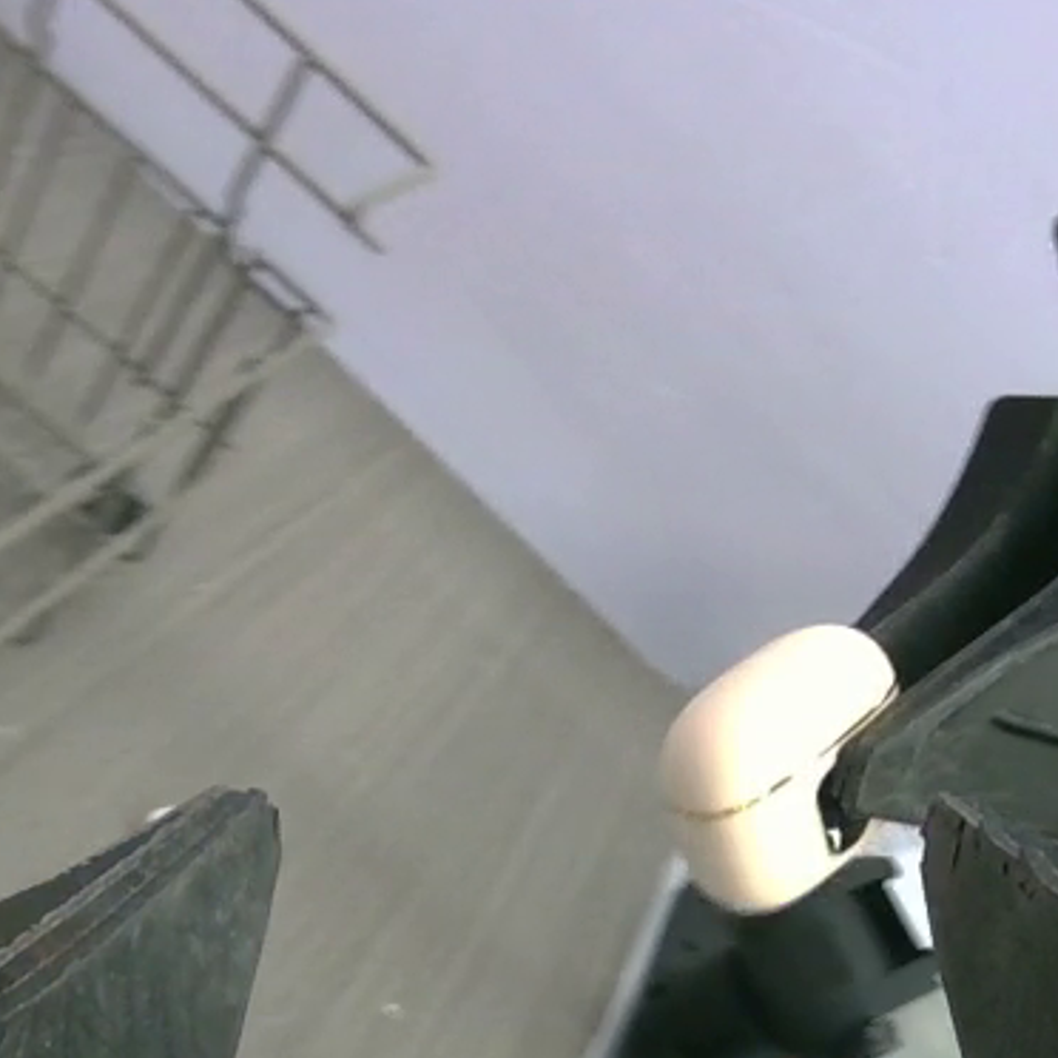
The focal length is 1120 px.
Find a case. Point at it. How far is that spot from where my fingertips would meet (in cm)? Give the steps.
Where the fingertips would meet: pixel (597, 817), depth ~ 14.9 cm
Case: pixel (775, 760), depth ~ 18.9 cm
Forward = object depth - fingertip depth = 18.9 - 14.9 = 4.0 cm
Right of the fingertips ~ 2.9 cm
Down from the fingertips ~ -0.5 cm
Straight-line distance = sqrt(forward**2 + right**2 + down**2) = sqrt(4.0**2 + 2.9**2 + (-0.5)**2) = 5.0 cm
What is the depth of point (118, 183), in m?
0.685
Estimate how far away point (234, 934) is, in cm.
13.2
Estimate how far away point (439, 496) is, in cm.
72.1
